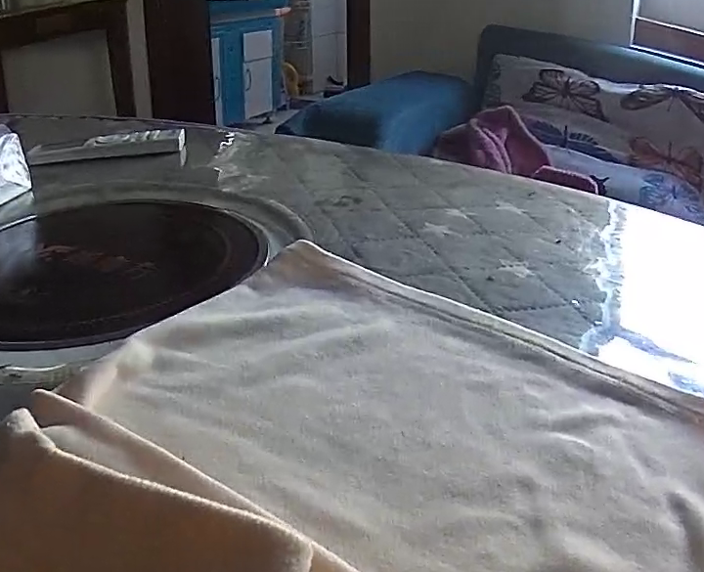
The picture puts pixel [45, 154] at a depth of sixty-eight centimetres.
The picture puts pixel [207, 10] at a depth of two hundred sixty-eight centimetres.
The picture puts pixel [157, 260] at a depth of forty-six centimetres.
The picture puts pixel [281, 78] at a depth of three hundred eighty-four centimetres.
The picture puts pixel [692, 84] at a depth of one hundred seventy-two centimetres.
